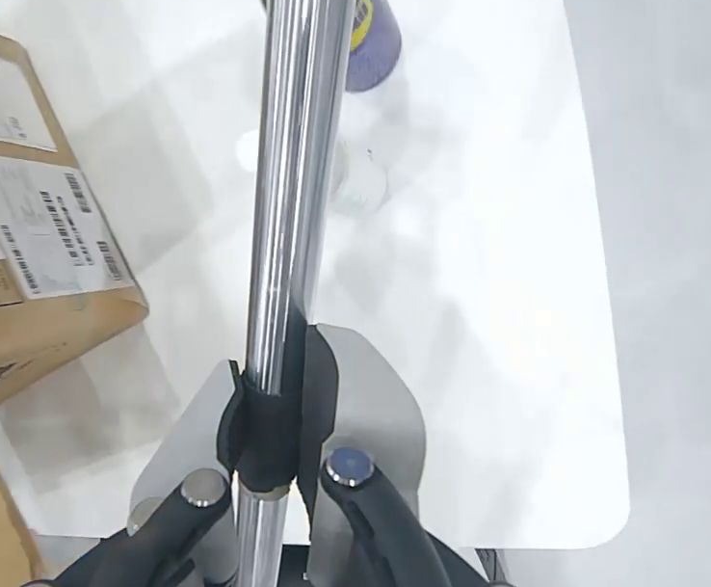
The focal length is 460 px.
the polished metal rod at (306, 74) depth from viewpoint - 0.098 metres
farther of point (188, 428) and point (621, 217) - Point (621, 217)
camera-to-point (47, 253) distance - 0.281 metres
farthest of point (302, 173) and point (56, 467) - Point (56, 467)
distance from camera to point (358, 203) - 0.295 metres
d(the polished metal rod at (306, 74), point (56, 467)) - 0.472 metres
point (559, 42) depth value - 0.259 metres
